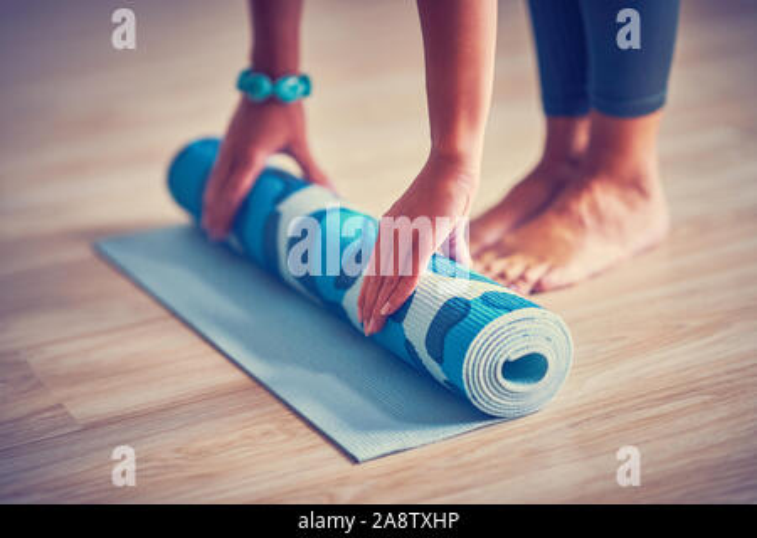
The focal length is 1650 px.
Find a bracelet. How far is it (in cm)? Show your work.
Location: (273, 88)
Endpoints: (238, 84), (310, 89)
Apparent span = √((310 - 238)² + (89 - 84)²) = 72 px
Real span ≈ 7.8 cm
Depth = focal length · real span / apparent span = 1650 · 7.8 / 72 = 178.8 cm
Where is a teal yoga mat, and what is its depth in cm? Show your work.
Location: (318, 325)
Endpoints: (103, 241), (544, 402)
Apparent span = √((544 - 103)² + (402 - 241)²) = 469 px
Real span ≈ 43.8 cm
Depth = focal length · real span / apparent span = 1650 · 43.8 / 469 = 154.1 cm
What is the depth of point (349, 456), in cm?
141.7
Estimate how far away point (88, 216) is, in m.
1.959
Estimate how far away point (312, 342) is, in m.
1.600
